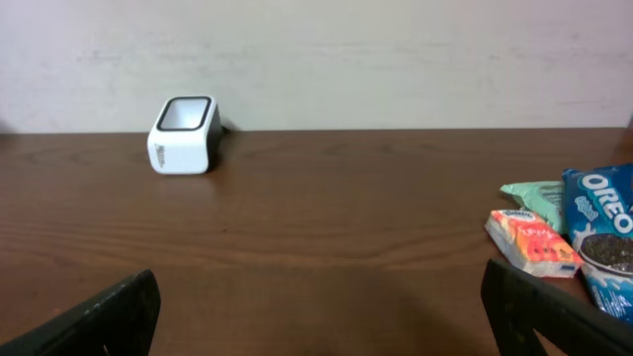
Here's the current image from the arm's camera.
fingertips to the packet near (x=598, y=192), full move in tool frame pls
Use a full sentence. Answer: Measured from the fingertips in the gripper's frame, the packet near (x=598, y=192) lies 29.7 cm to the right, 8.2 cm down and 22.6 cm forward.
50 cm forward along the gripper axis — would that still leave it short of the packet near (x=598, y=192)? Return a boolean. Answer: False
